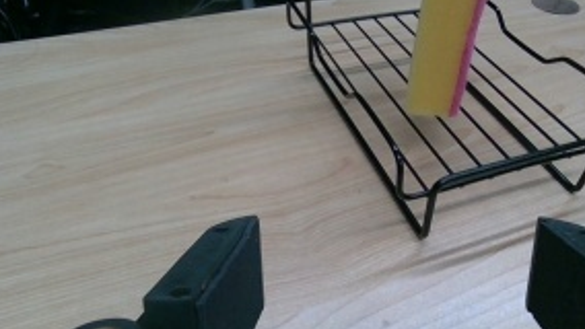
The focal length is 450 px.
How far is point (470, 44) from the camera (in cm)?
22.7
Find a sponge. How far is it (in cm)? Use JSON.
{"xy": [439, 72], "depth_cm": 24.1}
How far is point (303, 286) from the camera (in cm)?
22.3
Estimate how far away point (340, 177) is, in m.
0.276
